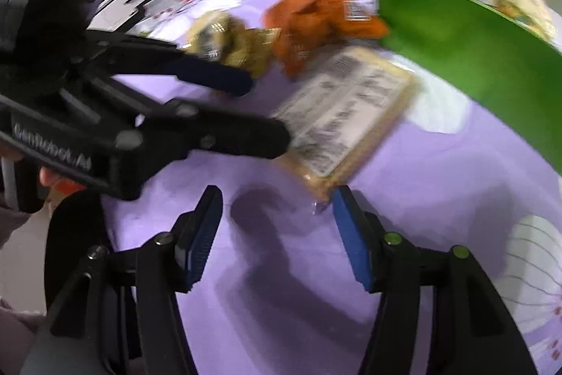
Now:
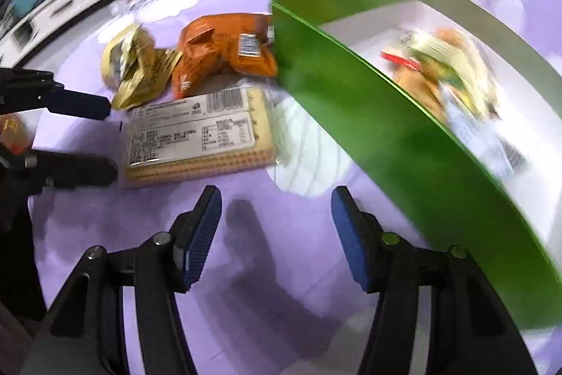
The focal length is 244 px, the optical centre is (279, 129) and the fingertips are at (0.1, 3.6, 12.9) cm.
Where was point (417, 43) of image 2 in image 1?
out of view
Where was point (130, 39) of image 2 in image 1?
[219, 21]
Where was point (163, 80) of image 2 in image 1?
[262, 59]
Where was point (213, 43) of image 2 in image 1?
[319, 12]
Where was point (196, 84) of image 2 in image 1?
[307, 55]
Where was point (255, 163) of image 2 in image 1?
[402, 115]
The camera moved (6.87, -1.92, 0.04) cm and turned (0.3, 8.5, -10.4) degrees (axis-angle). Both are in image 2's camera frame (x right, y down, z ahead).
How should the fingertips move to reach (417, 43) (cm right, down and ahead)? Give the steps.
Same point in image 1: out of view, so can't triangulate
Depth ≈ 12.0 cm
Right of the camera ≈ 8.0 cm
Down from the camera ≈ -5.0 cm
From the fingertips = (right, down, depth) - fingertips = (8.0, -5.0, 12.0) - (0.1, 3.6, 12.9) = (7.9, -8.6, -0.9) cm
Between the fingers? no
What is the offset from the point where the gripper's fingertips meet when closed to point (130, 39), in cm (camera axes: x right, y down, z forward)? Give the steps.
Same point in image 1: (219, 21)
Lens distortion: too large to triangulate
Depth ≈ 15.5 cm
Right of the camera ≈ -11.6 cm
Down from the camera ≈ -7.0 cm
From the fingertips = (right, down, depth) - fingertips = (-11.6, -7.0, 15.5) - (0.1, 3.6, 12.9) = (-11.7, -10.6, 2.6) cm
Between the fingers? no
